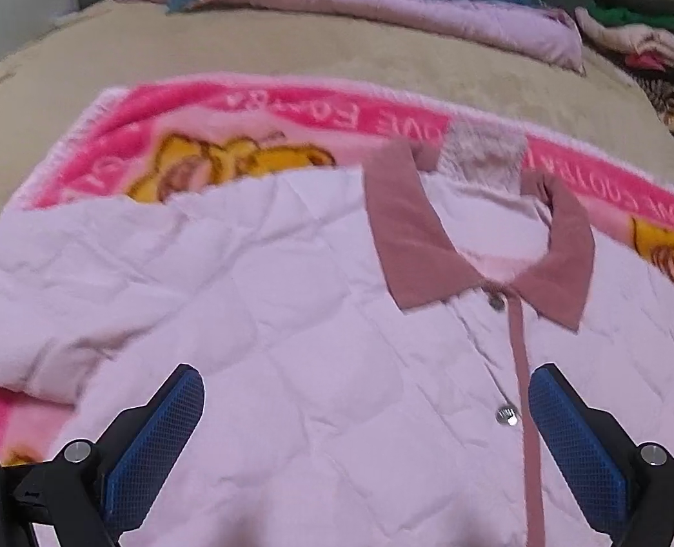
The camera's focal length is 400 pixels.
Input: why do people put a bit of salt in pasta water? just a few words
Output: to season the pasta
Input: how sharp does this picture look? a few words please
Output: a bit soft and grainy
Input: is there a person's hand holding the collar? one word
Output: no
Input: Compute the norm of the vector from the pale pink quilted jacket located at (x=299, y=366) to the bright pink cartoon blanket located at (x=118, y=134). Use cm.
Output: 36.8 centimeters.
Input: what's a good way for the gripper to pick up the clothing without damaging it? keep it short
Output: pinch the fabric gently, avoid the buttons
